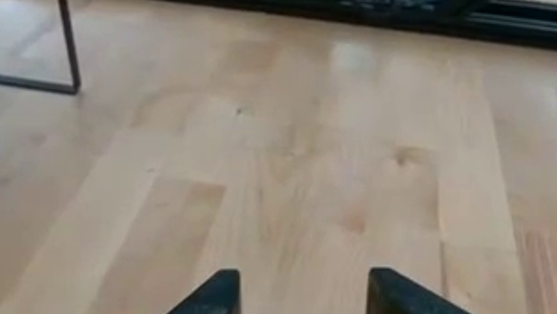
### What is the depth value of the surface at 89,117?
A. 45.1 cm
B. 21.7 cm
A. 45.1 cm

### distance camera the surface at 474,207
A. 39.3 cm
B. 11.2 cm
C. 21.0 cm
A. 39.3 cm

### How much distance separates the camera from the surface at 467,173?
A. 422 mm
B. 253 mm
A. 422 mm

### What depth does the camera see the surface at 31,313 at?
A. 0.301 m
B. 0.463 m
A. 0.301 m

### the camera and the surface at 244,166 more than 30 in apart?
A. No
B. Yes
A. No

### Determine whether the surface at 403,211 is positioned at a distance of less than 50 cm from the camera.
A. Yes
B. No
A. Yes

